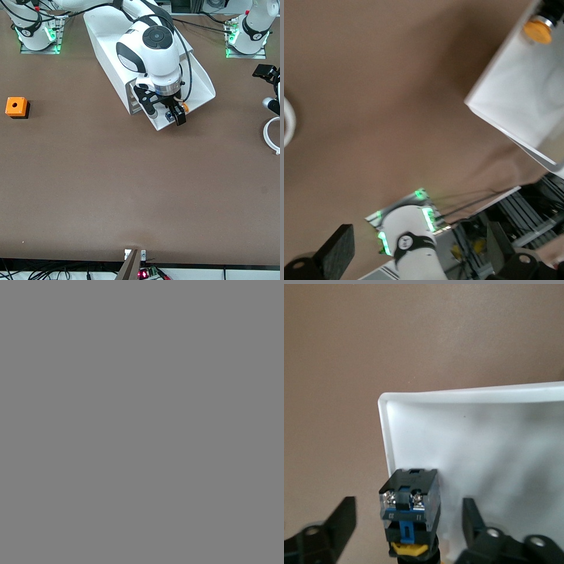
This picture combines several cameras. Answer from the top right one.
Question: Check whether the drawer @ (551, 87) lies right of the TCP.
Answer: Yep

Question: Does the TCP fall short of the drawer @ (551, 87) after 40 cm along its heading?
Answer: Nope

